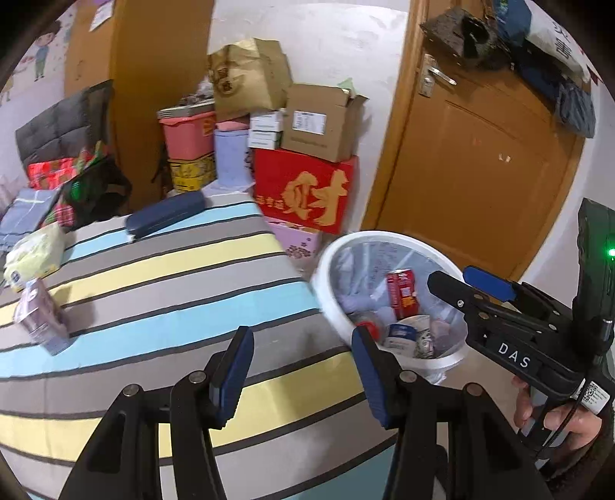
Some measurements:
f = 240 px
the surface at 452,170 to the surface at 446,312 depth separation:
40.1 cm
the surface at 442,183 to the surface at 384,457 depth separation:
63.7 cm
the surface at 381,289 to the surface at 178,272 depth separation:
16.1 cm
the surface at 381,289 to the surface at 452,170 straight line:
67.2 cm
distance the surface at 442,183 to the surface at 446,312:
68.5 cm
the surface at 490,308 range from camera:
10.7 cm
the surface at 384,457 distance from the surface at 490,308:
14.1 cm
